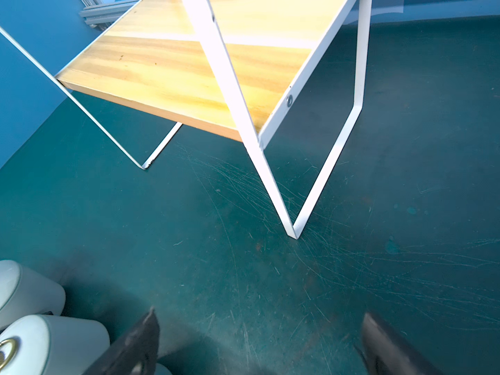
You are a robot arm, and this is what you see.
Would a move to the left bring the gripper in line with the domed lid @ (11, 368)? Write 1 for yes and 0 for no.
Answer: 1
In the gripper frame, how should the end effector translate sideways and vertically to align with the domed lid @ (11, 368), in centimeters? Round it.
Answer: left by 20 centimetres, down by 11 centimetres
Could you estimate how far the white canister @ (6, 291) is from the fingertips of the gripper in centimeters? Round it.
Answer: 31 centimetres
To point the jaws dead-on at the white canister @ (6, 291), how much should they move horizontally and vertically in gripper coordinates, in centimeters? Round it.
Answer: left by 27 centimetres, down by 11 centimetres
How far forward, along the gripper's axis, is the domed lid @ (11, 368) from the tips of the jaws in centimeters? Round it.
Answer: 5 centimetres
